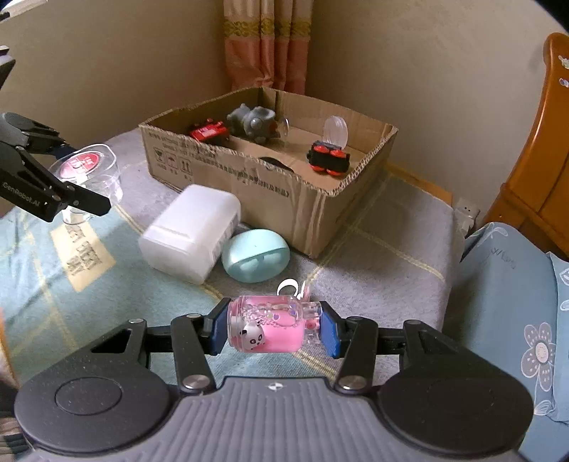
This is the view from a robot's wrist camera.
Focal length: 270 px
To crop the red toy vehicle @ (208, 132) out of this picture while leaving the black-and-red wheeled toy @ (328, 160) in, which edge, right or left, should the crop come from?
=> left
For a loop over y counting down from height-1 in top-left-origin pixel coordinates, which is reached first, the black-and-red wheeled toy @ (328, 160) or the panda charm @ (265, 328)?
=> the panda charm
